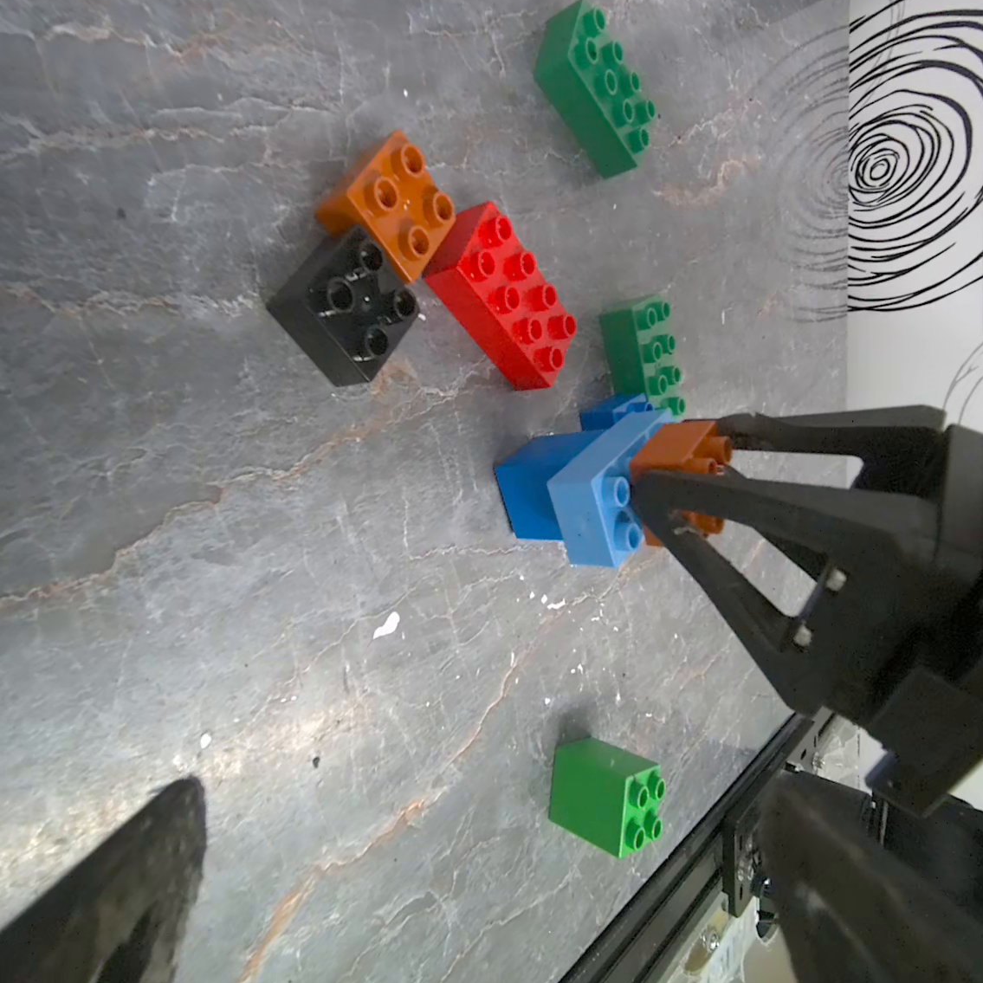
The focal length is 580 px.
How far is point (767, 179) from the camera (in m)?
0.46
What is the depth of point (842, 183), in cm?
61.8
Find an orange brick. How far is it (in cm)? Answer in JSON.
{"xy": [390, 197], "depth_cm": 17.6}
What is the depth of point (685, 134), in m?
0.36
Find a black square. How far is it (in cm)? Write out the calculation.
Location: (343, 306)
Edges: (303, 350), (393, 270)
Size in the image = √((393 − 303)² + (350 − 270)²) = 120 px
True size ≈ 3.6 cm
Depth = focal length × true size / size in the image = 580 × 3.6 / 120 = 17.4 cm
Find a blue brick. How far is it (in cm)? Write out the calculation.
Location: (603, 533)
Edges: (583, 564), (615, 423)
Size in the image = √((615 − 583)² + (564 − 423)²) = 145 px
True size ≈ 5.2 cm
Depth = focal length × true size / size in the image = 580 × 5.2 / 145 = 20.8 cm
